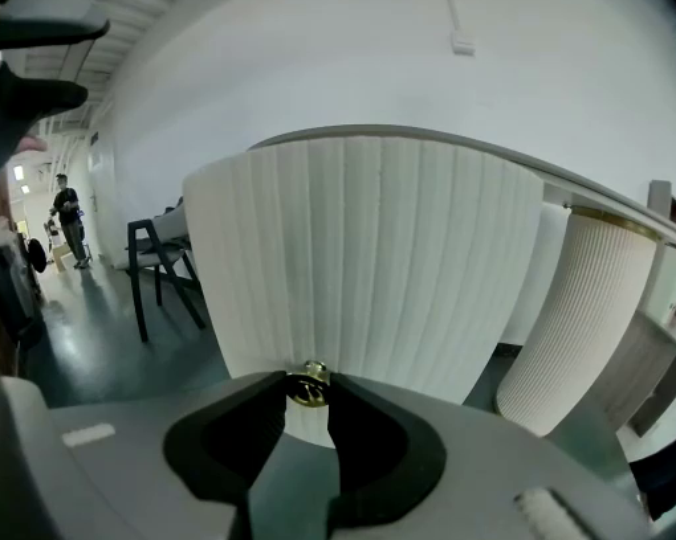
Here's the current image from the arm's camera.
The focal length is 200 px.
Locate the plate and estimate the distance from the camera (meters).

Not in view

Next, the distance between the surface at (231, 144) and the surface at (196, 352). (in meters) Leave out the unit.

1.078

